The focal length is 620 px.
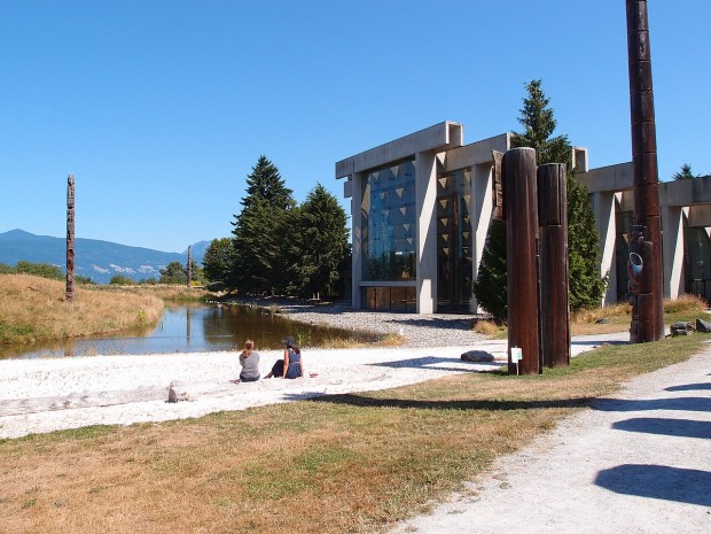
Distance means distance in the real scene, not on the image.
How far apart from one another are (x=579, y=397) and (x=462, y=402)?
1710 millimetres

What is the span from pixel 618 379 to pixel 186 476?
25.4ft

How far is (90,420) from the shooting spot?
9.32 meters

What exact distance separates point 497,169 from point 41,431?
9.75 metres

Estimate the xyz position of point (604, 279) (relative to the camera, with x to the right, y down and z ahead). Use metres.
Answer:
(13.30, 0.67, 33.09)

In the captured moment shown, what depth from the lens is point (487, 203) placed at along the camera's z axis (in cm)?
3778

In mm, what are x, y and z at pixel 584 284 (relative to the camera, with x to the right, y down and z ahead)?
(10863, 817, 29469)

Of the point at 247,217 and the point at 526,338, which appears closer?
the point at 526,338

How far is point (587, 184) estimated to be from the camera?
40094mm

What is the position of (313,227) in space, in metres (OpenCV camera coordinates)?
(-3.80, -3.54, 56.38)

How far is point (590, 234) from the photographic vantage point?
33219mm

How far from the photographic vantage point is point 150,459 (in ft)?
22.8

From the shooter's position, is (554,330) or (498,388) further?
(554,330)

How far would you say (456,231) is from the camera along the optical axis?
41000 mm

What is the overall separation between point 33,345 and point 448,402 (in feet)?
75.6

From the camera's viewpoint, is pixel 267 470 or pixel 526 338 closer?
pixel 267 470

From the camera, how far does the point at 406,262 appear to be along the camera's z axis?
142 feet

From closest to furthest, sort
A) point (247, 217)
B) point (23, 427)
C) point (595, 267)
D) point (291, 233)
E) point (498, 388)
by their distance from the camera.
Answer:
1. point (23, 427)
2. point (498, 388)
3. point (595, 267)
4. point (291, 233)
5. point (247, 217)

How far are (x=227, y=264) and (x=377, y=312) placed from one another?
35271 mm

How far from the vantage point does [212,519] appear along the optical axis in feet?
16.6

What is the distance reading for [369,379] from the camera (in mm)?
13266

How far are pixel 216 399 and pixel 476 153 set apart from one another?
30.3 metres

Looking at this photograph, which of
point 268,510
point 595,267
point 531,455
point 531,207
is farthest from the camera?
point 595,267
